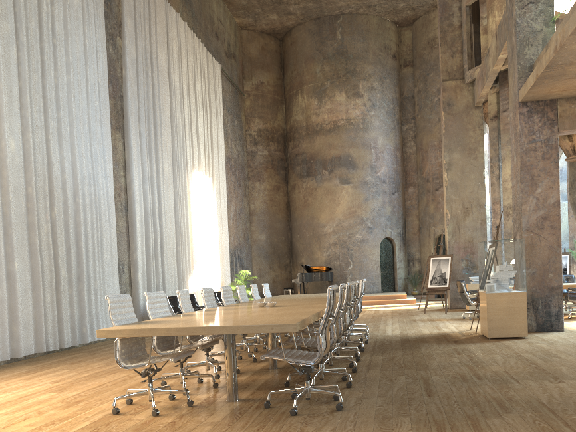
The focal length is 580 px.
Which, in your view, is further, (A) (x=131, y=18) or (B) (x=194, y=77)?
(B) (x=194, y=77)

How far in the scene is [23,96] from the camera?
959 centimetres

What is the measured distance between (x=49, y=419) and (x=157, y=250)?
378 inches

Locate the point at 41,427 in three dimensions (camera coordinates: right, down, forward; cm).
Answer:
(-196, 167, 444)

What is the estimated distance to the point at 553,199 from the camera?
988 cm

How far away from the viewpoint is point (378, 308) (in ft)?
60.9

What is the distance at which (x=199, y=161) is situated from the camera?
59.5ft

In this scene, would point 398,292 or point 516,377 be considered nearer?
point 516,377

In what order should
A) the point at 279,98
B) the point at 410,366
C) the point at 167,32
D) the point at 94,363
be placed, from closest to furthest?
the point at 410,366 → the point at 94,363 → the point at 167,32 → the point at 279,98

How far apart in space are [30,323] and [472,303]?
8.87 metres

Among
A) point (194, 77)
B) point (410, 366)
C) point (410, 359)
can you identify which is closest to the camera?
point (410, 366)

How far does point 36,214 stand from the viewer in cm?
946

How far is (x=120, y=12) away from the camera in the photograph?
14.0 metres

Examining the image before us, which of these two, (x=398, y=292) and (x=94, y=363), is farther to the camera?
(x=398, y=292)

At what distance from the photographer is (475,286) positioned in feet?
50.6

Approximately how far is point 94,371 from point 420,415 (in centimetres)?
475

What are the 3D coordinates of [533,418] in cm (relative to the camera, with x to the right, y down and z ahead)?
(178, 146, 408)

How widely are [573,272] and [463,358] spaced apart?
1466cm

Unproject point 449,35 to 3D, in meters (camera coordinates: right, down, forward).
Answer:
(4.59, -5.05, 17.51)

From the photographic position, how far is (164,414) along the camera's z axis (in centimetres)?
473

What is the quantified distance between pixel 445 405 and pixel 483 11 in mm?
14357

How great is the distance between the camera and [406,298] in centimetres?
2105

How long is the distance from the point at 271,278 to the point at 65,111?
1513 centimetres
